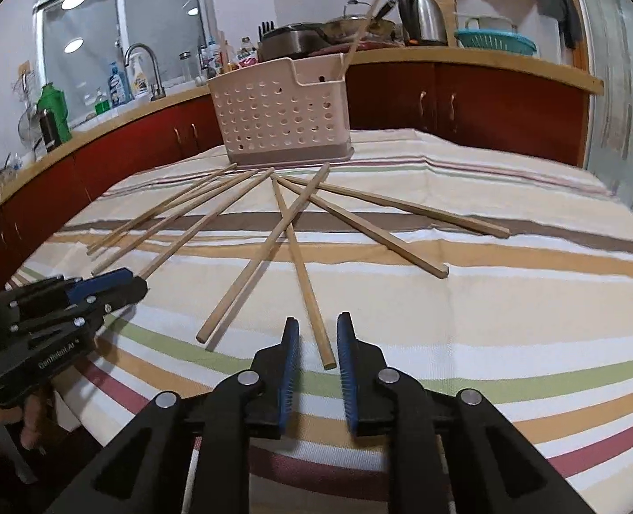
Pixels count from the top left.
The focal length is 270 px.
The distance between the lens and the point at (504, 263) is 14 centimeters.
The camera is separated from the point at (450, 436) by 6 centimeters.
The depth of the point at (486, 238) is 17 centimeters.
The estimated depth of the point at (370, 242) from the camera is 18 centimeters.
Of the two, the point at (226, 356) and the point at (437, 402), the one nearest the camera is the point at (437, 402).
